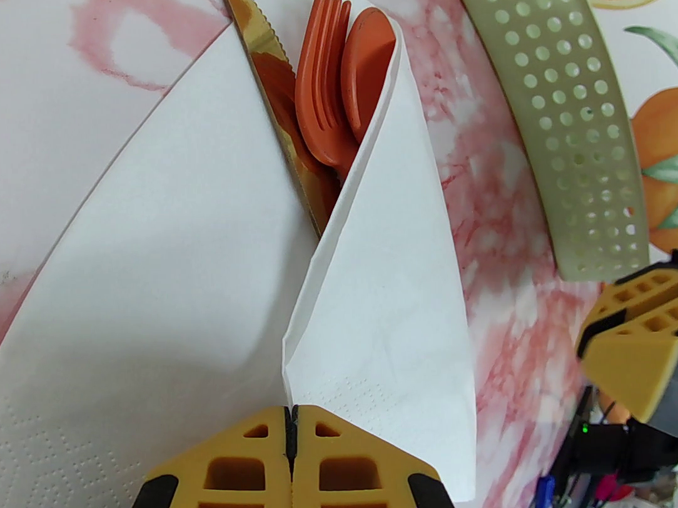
Q1. Would taping a card over the left half of the image leave the white paper napkin at (169, 244) mostly uncovered?
A1. no

Q2. Where, left or right, would the white paper napkin at (169, 244) be in a top-bottom flipped copy of the picture?
A2. left

